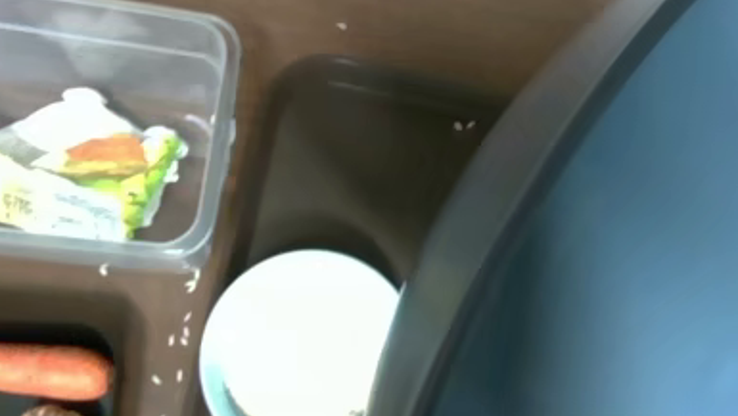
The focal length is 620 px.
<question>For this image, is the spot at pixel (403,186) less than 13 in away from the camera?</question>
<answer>no</answer>
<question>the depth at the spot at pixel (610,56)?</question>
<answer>Measured from the camera, the spot at pixel (610,56) is 2.6 in away.</answer>
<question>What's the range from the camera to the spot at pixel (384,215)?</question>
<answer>From where the picture was taken, the spot at pixel (384,215) is about 16.3 in away.</answer>
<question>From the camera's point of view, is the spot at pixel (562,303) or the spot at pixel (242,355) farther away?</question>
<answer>From the camera's viewpoint, the farther of the spot at pixel (242,355) and the spot at pixel (562,303) is the spot at pixel (242,355).</answer>
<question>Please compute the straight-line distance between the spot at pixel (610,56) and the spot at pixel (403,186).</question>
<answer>Measured in 3D, the distance from the spot at pixel (610,56) to the spot at pixel (403,186) is 14.0 in.</answer>
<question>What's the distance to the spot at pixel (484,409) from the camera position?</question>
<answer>The depth of the spot at pixel (484,409) is 4.8 in.</answer>
